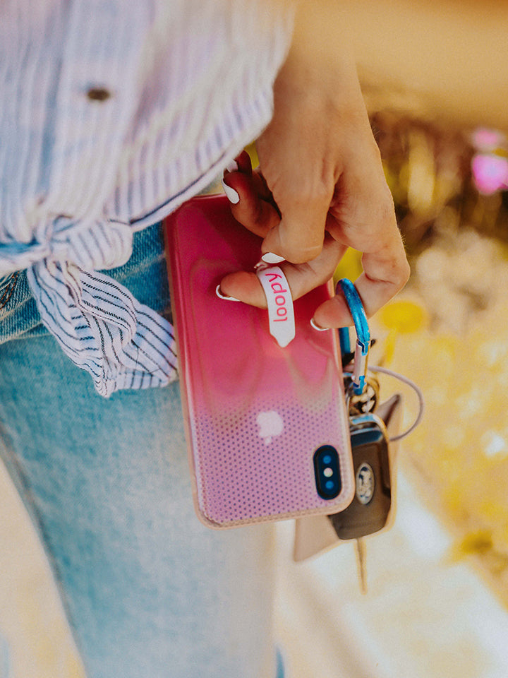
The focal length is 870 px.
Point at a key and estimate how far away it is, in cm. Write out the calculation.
Position in the image: (366, 487)
Opposite edges: (362, 592), (373, 414)
Size in the image = √((373 - 362)² + (592 - 414)²) = 178 px
Real size ≈ 8.8 cm
Distance from the camera = focal length · real size / size in the image = 870 · 8.8 / 178 = 43.0 cm
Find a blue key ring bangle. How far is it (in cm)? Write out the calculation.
Position in the image: (360, 332)
Opposite edges: (350, 280), (363, 390)
Size in the image = √((363 - 350)² + (390 - 280)²) = 111 px
Real size ≈ 4.8 cm
Distance from the camera = focal length · real size / size in the image = 870 · 4.8 / 111 = 37.6 cm
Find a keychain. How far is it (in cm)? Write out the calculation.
Position in the image: (363, 446)
Opposite edges: (355, 287), (361, 590)
Size in the image = √((361 - 355)² + (590 - 287)²) = 303 px
Real size ≈ 14.9 cm
Distance from the camera = focal length · real size / size in the image = 870 · 14.9 / 303 = 42.8 cm
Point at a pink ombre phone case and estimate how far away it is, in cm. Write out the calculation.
Position in the image: (250, 382)
Opposite edges: (196, 198), (289, 515)
Size in the image = √((289 - 196)² + (515 - 198)²) = 330 px
Real size ≈ 14.7 cm
Distance from the camera = focal length · real size / size in the image = 870 · 14.7 / 330 = 38.8 cm
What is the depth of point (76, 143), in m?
0.290
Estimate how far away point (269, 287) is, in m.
0.370
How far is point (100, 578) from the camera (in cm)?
43.3
